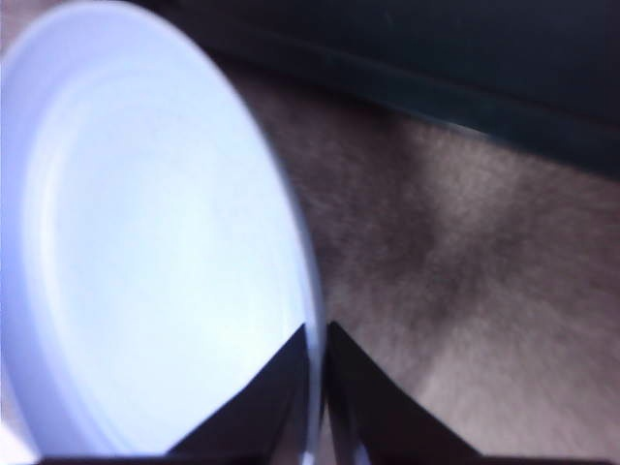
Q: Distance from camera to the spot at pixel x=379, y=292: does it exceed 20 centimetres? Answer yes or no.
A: No.
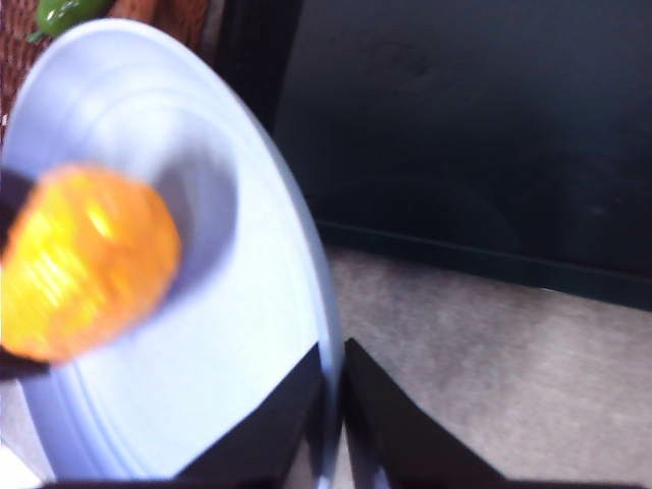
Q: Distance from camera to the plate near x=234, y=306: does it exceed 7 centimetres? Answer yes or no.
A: Yes.
